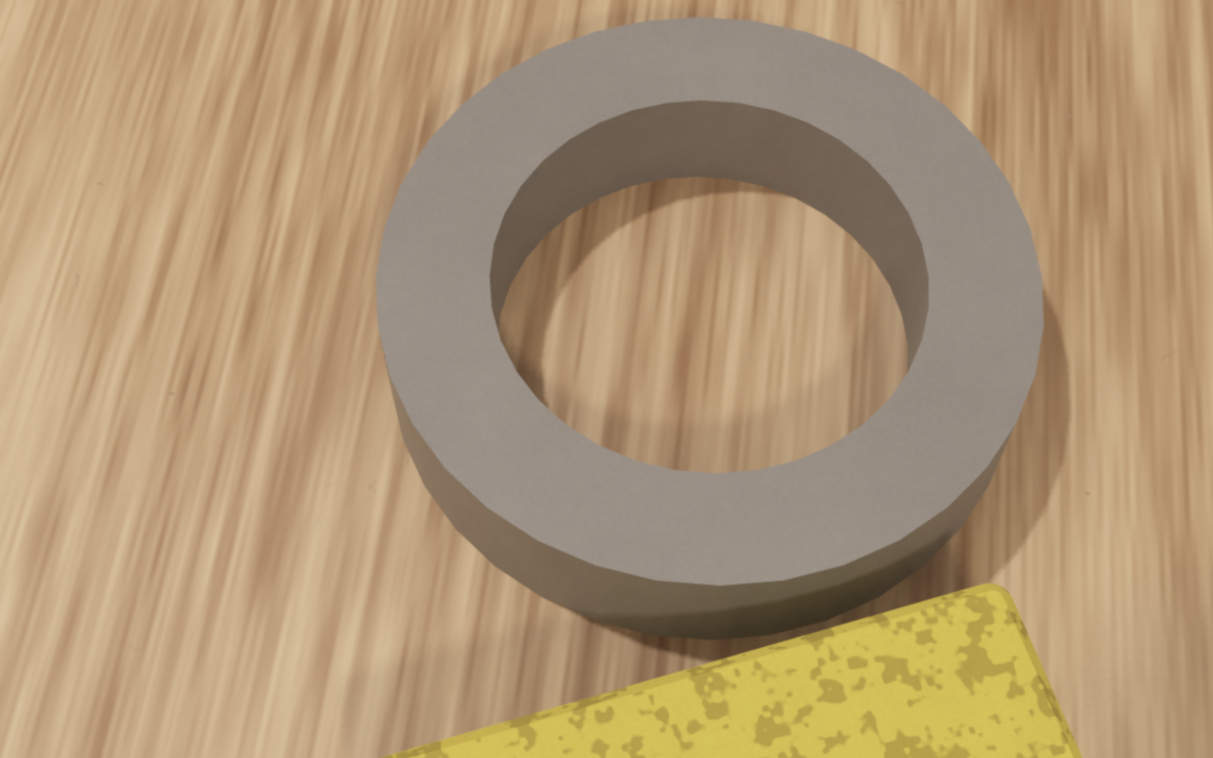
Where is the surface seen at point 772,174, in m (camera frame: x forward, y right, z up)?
(0.344, 0.032, 0.039)

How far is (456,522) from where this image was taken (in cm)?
31.0

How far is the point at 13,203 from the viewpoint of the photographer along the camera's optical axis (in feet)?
1.14

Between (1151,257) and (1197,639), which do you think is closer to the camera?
(1197,639)

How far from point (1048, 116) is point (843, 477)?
0.11m

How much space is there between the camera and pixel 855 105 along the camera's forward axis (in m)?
0.33

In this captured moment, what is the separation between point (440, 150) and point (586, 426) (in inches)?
2.22

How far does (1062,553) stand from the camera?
31.1 centimetres

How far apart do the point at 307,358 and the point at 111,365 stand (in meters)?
0.04

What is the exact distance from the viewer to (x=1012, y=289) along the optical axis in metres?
0.31

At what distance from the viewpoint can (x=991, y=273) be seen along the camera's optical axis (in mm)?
311

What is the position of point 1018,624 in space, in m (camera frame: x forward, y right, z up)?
(0.274, 0.063, -0.038)

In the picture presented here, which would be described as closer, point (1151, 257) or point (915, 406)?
point (915, 406)

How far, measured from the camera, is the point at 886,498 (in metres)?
0.29

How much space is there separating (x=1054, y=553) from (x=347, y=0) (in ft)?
0.59

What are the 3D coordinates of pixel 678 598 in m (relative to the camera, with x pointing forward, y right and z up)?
(0.288, 0.012, -0.035)

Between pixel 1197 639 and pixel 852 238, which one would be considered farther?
pixel 852 238

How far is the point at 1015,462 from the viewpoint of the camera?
32.0cm

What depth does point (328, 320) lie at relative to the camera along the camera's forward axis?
33.4cm

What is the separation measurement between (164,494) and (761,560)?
10.8 centimetres
